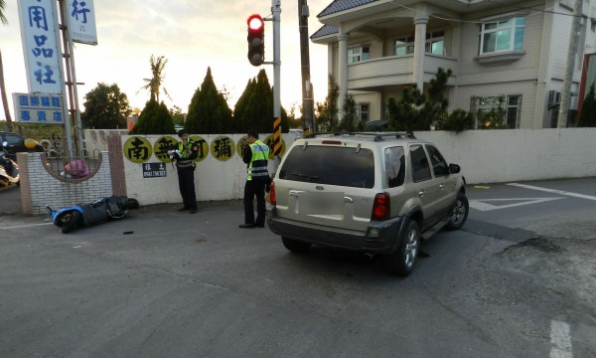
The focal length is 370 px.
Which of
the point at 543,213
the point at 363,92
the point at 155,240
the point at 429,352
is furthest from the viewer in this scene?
the point at 363,92

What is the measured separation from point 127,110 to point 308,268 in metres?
48.5

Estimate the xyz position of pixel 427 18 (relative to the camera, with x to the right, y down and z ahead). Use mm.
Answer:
(5613, -6947, 16141)

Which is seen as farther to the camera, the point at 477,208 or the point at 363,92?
the point at 363,92

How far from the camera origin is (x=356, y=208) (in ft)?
13.6

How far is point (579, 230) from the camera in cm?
650

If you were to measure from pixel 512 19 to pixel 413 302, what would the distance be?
57.0ft

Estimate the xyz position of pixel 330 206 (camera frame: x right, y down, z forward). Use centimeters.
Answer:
(37, 31, 429)

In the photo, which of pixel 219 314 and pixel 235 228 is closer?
pixel 219 314

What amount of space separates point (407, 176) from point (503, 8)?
16.4m

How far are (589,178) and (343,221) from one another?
512 inches

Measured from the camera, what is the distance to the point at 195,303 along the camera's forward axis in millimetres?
3803

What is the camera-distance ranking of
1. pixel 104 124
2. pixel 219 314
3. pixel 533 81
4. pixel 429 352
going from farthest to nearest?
pixel 104 124, pixel 533 81, pixel 219 314, pixel 429 352

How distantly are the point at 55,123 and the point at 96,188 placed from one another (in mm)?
2180

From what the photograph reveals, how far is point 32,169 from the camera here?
24.7ft

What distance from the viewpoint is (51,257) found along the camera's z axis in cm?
523

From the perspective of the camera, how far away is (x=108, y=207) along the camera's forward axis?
7137 mm

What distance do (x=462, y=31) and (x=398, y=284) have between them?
692 inches

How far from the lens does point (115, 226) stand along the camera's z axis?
6.92 metres

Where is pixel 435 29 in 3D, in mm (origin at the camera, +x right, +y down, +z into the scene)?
(7064, -7677, 19141)

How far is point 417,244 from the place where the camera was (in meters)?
4.76

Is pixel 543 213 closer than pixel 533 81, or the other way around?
pixel 543 213

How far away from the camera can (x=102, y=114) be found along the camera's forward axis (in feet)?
143
